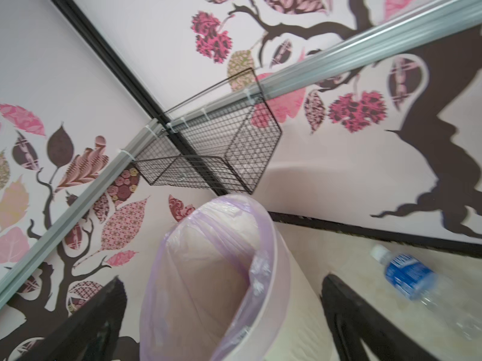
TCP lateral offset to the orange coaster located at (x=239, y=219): Not in this picture.
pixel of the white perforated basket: Not visible.
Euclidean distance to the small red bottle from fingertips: Not in view.
